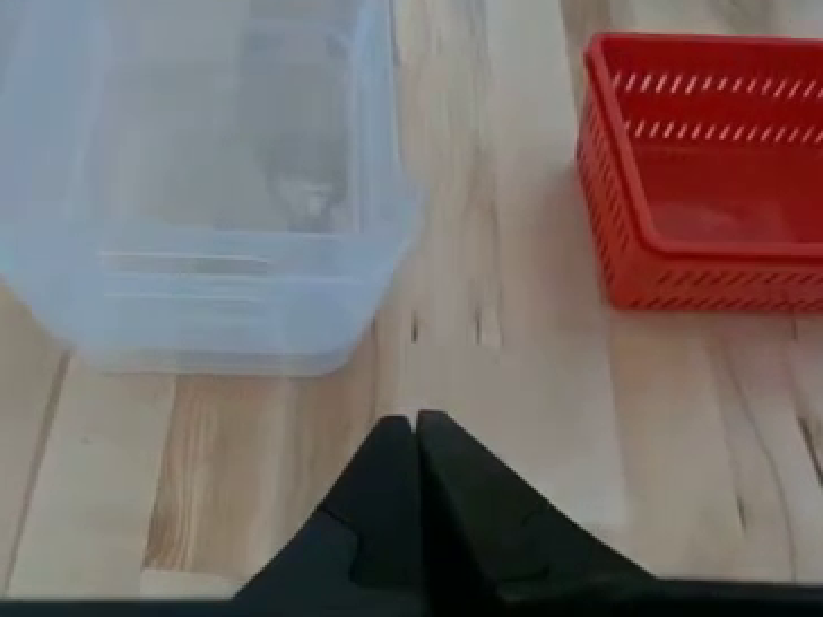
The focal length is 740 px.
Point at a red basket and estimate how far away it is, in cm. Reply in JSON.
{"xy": [796, 190], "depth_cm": 35.0}
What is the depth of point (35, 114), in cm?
28.8
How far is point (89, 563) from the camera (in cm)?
25.4
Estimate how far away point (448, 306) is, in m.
0.315
